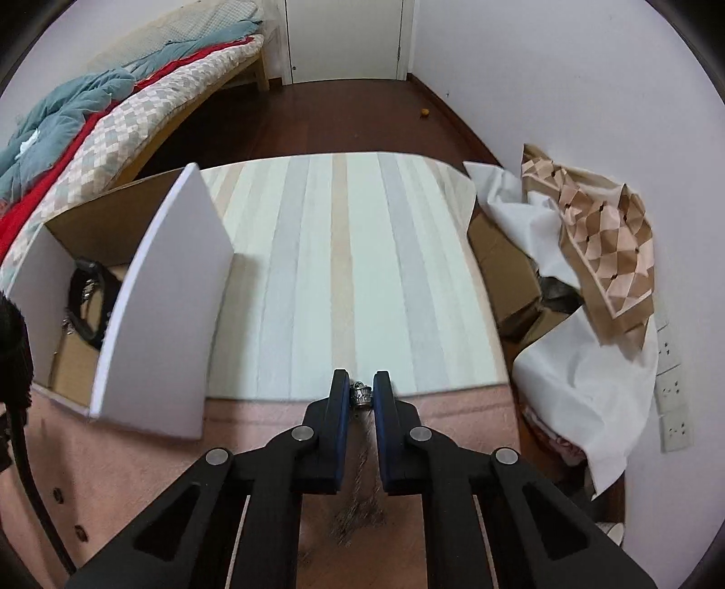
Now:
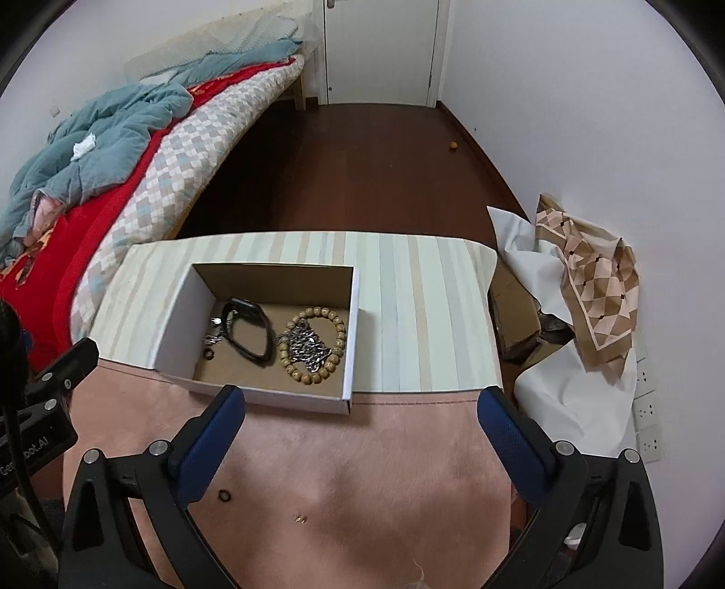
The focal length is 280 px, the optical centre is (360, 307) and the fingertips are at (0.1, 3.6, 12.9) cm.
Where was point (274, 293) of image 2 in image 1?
[129, 246]
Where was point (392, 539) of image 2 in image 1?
out of view
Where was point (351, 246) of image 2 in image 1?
[248, 175]
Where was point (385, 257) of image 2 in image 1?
[294, 179]
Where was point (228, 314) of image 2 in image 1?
[86, 285]
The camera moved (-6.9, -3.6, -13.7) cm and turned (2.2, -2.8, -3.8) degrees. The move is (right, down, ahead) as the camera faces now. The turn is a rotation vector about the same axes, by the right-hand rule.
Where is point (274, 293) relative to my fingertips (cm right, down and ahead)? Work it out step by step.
Same point in image 1: (129, 246)
Lens distortion: too large to triangulate
Depth ≈ 29.2 cm
Right of the camera ≈ -9.3 cm
Down from the camera ≈ -1.5 cm
Offset = (right, down, depth) − fingertips = (-9.3, -1.5, 29.2) − (0.1, 3.6, 12.9) = (-9.4, -5.1, 16.3) cm
Between the fingers? no
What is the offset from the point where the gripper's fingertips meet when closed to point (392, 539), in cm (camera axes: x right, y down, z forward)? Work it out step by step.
Same point in image 1: out of view, so can't triangulate
Depth ≈ 18.8 cm
Right of the camera ≈ 2.9 cm
Down from the camera ≈ 21.1 cm
Offset = (right, down, depth) − fingertips = (2.9, 21.1, 18.8) − (0.1, 3.6, 12.9) = (2.8, 17.5, 5.9) cm
Between the fingers? no
